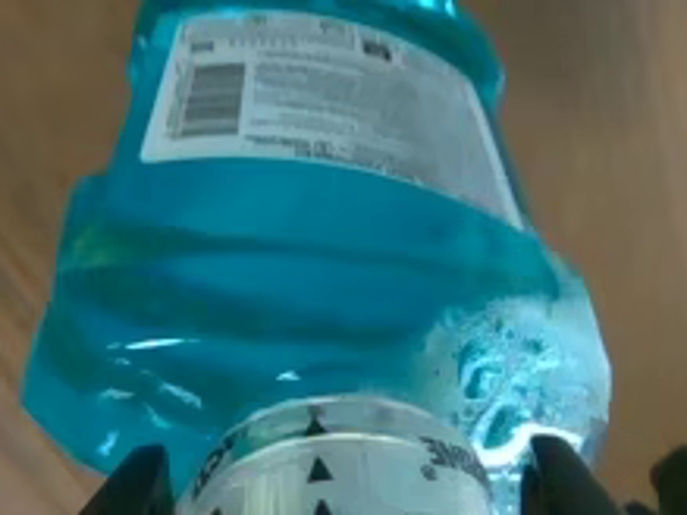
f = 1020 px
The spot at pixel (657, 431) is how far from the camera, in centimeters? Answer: Roughly 52.3 centimeters from the viewpoint.
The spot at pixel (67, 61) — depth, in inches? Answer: 9.9 inches, roughly.
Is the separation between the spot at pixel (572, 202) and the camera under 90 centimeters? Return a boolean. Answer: True
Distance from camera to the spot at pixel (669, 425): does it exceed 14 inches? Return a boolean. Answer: True
